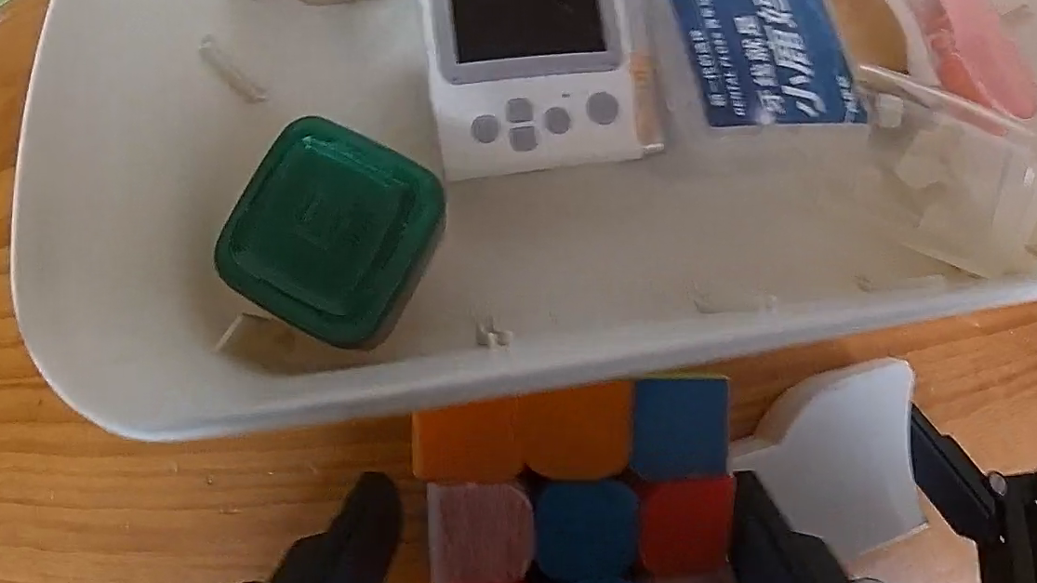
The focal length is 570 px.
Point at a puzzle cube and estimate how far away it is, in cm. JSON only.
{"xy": [578, 531], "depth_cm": 9.2}
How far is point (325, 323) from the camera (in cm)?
9.9
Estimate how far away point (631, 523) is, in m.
0.094
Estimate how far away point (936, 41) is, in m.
0.129
